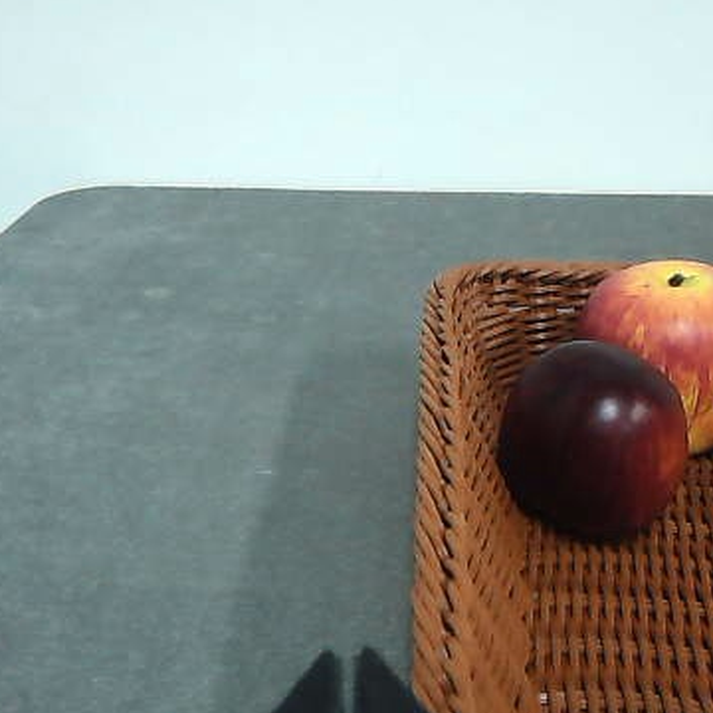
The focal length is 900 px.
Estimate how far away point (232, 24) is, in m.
0.64
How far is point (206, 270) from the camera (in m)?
0.56
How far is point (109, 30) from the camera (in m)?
0.65
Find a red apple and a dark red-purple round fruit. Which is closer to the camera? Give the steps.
Red apple: pixel (684, 315), depth: about 32.6 cm
Dark red-purple round fruit: pixel (593, 438), depth: about 29.0 cm
Compare the depths: 29.0 < 32.6
Answer: dark red-purple round fruit
